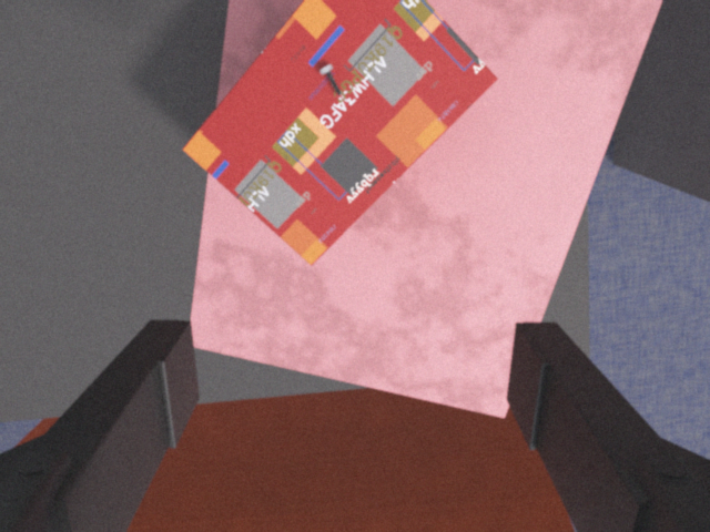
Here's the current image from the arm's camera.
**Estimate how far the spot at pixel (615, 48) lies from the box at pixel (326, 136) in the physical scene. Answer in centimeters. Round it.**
~22 cm

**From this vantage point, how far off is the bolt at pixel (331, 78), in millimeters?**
283 mm from the camera.

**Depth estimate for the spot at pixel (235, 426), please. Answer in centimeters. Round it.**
Close to 92 cm.

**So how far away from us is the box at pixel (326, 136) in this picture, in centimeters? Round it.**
Somewhere near 30 cm.

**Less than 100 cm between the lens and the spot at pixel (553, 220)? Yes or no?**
Yes

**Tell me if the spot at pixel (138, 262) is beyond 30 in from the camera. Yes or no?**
No

